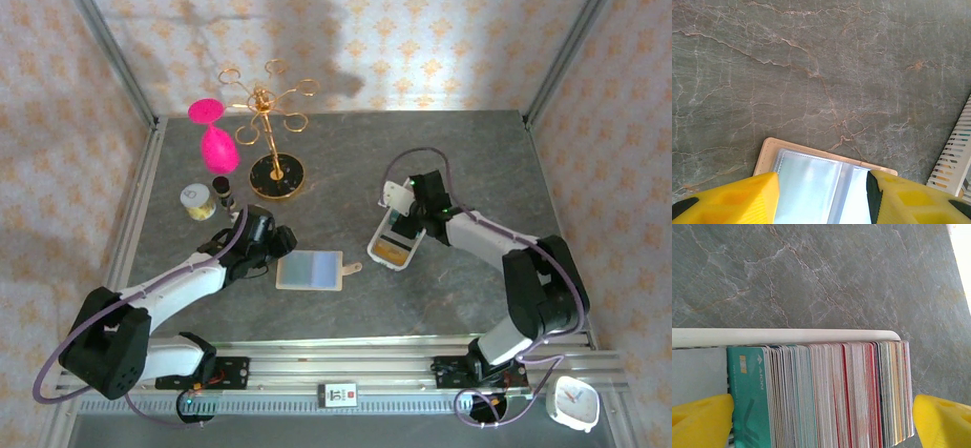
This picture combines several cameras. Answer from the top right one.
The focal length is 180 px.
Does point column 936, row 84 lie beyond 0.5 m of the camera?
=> No.
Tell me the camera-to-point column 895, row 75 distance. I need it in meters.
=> 0.218 m.
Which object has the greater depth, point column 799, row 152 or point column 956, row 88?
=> Point column 956, row 88.
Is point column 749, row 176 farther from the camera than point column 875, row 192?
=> Yes.
